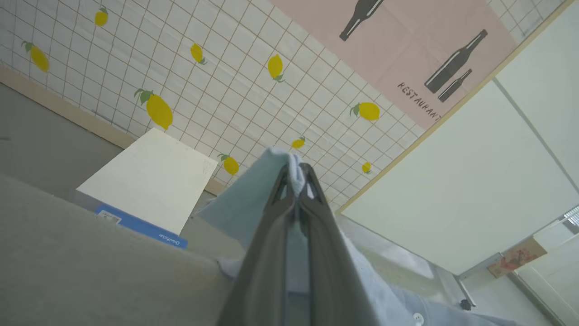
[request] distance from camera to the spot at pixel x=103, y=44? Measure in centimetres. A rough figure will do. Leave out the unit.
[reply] 54
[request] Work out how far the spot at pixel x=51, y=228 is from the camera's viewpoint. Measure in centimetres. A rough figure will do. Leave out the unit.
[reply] 20
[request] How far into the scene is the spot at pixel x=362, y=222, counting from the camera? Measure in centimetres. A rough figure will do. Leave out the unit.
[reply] 117
